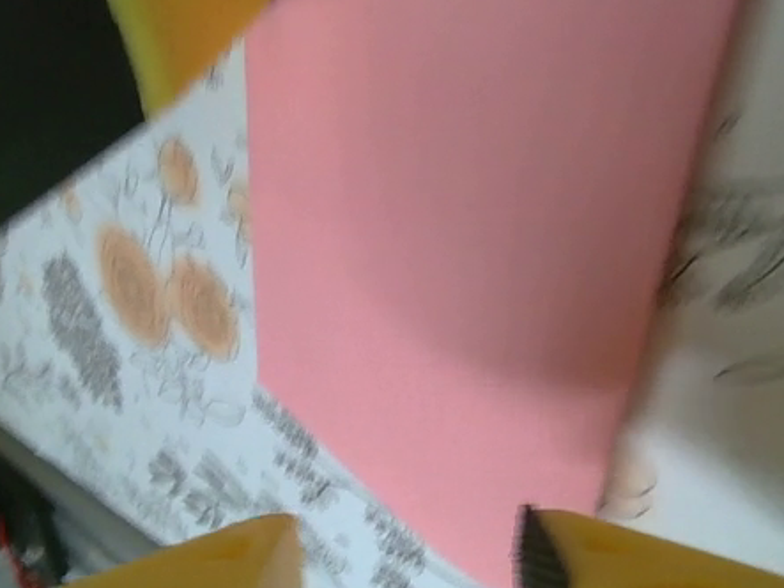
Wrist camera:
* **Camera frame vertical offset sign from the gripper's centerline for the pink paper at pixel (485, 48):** up
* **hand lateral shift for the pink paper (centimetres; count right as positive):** 1
